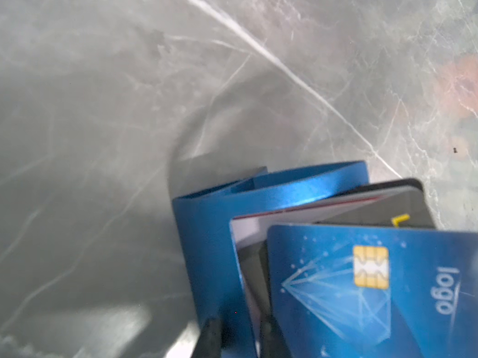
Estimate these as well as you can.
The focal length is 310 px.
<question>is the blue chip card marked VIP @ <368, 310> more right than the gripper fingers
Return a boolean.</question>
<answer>True</answer>
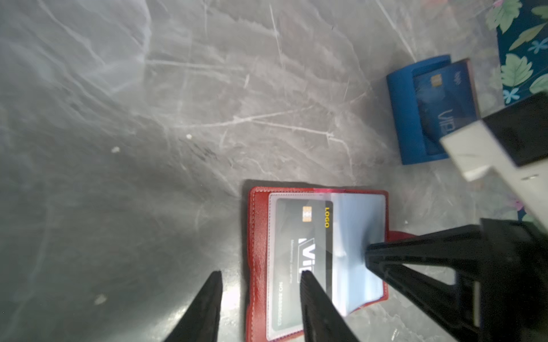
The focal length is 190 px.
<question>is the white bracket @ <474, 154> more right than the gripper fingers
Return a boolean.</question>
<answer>True</answer>
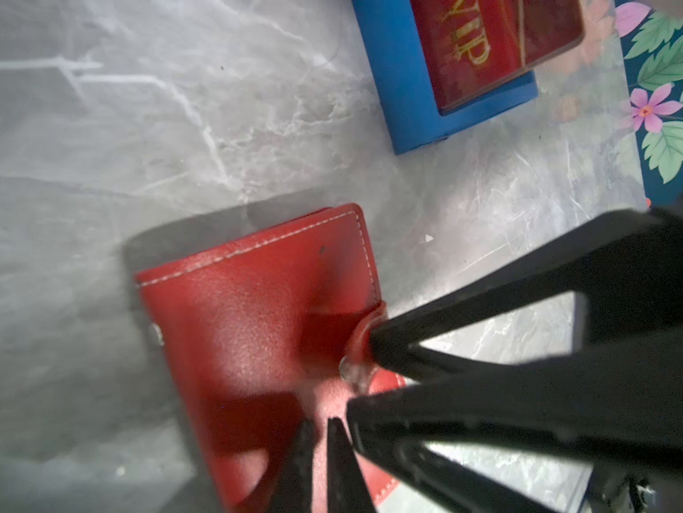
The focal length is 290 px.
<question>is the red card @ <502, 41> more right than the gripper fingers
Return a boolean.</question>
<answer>True</answer>
